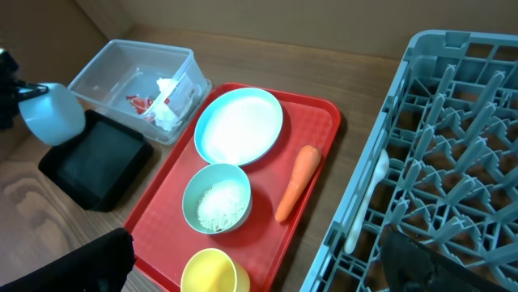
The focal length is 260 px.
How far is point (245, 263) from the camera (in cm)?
39.6
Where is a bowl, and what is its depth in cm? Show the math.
Location: (218, 173)
Opposite edges: (183, 199), (250, 199)
Span in pixels = 250 - 183 = 67 px
True span ≈ 11.4 cm
Distance = focal length × true span / span in pixels = 260 × 11.4 / 67 = 44.2 cm
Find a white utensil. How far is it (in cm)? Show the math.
Location: (382, 165)
Opposite edges: (346, 252), (387, 154)
Span in pixels = √((387 - 346)² + (252 - 154)²) = 106 px
True span ≈ 15.0 cm
Distance = focal length × true span / span in pixels = 260 × 15.0 / 106 = 36.8 cm
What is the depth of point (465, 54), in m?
0.386
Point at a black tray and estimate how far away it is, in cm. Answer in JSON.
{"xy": [92, 165], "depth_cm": 61.4}
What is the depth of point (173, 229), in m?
0.463
